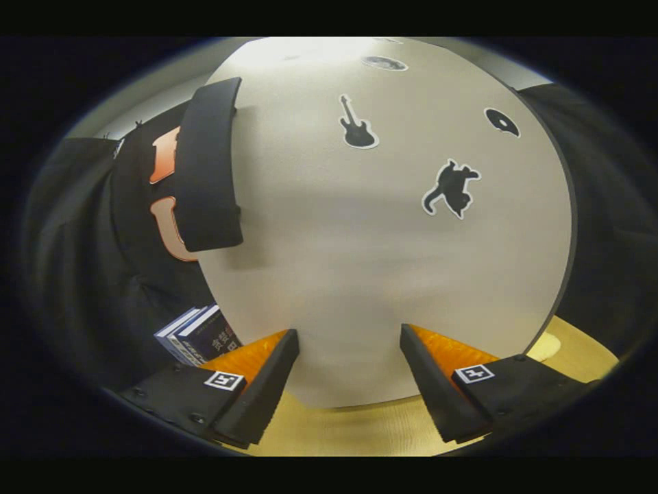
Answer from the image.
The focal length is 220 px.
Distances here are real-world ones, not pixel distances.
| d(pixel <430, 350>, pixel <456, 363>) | 2 centimeters |
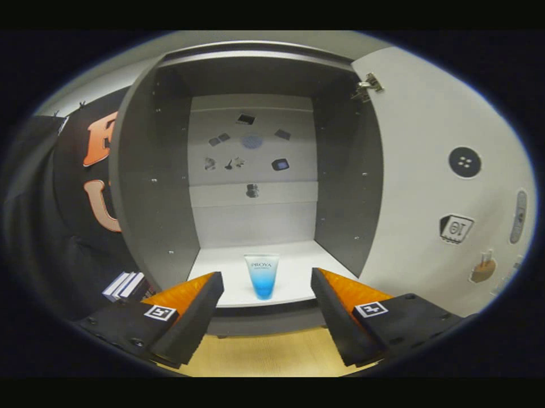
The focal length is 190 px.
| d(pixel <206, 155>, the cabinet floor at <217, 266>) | 35 centimeters |
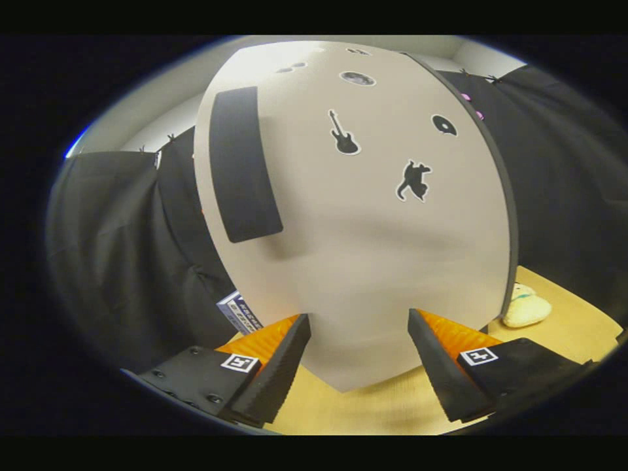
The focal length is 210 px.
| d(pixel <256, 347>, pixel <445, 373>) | 10 centimeters |
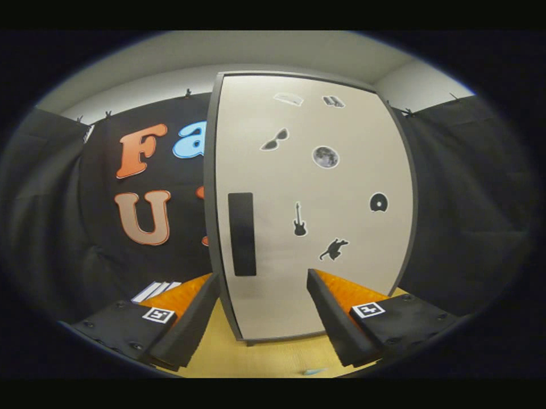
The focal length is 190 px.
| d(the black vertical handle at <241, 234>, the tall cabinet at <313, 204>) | 12 centimeters |
